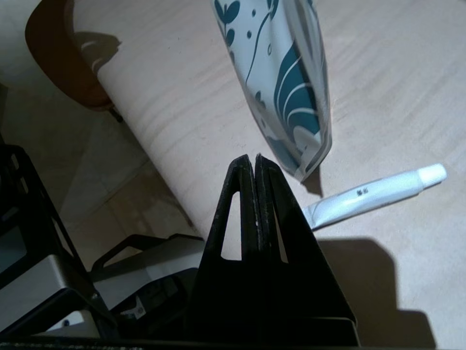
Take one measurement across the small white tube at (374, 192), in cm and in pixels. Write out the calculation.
Physical span ~ 1.3 cm
Endpoints: (371, 181), (380, 207)
Apparent span = sqrt((380 - 371)**2 + (207 - 181)**2) = 28 px
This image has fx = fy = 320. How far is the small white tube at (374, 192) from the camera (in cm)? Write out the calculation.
Distance from the camera = focal length * physical span / apparent span = 320 * 1.3 / 28 = 14.9 cm
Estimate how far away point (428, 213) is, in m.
0.156
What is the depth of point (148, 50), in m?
0.241
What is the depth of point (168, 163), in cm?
21.5
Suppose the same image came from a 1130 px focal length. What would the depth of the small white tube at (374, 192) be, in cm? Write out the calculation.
Distance from the camera = focal length * physical span / apparent span = 1130 * 1.3 / 28 = 52.5 cm
